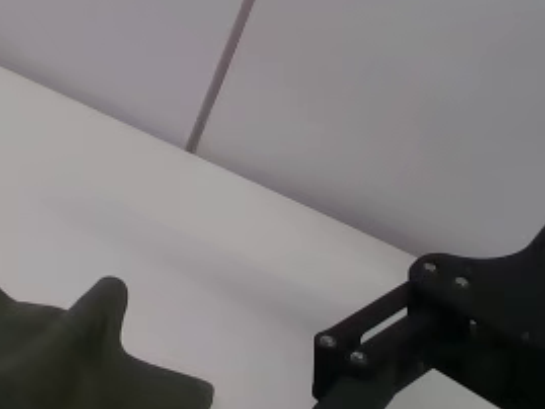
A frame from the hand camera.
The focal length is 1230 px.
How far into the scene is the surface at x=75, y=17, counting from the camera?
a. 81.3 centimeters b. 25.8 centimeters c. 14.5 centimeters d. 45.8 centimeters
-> a.
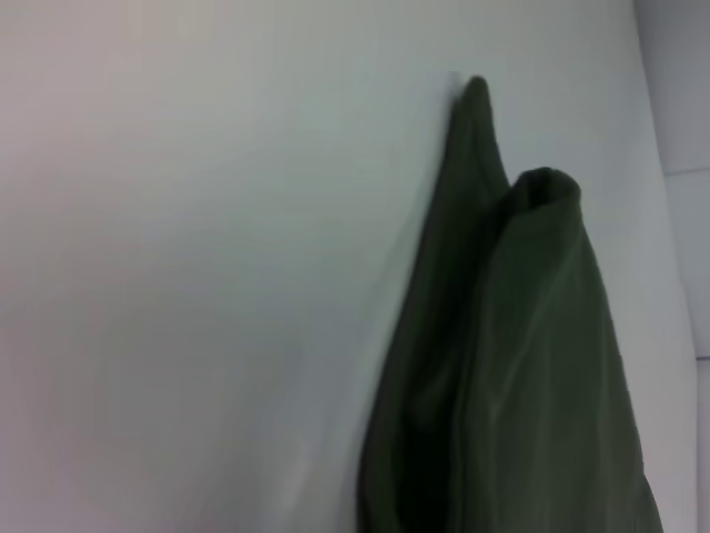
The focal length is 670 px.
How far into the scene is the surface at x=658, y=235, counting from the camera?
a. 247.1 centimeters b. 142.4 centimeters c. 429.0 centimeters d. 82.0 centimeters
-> d.
